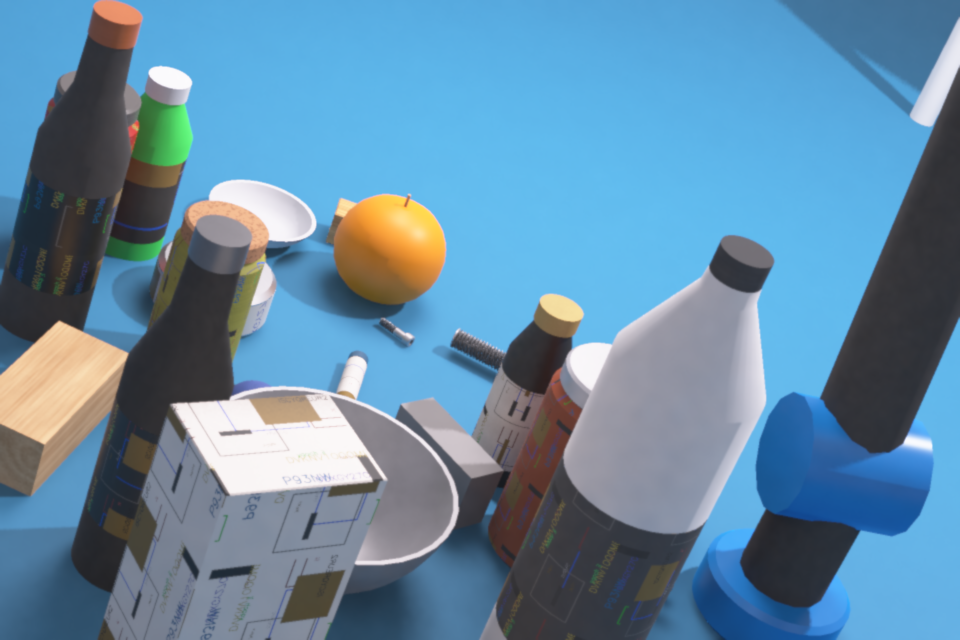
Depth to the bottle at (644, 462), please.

3.3 feet.

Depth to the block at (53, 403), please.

3.7 feet.

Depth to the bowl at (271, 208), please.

4.8 feet.

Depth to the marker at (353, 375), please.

4.3 feet.

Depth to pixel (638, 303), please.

5.1 feet.

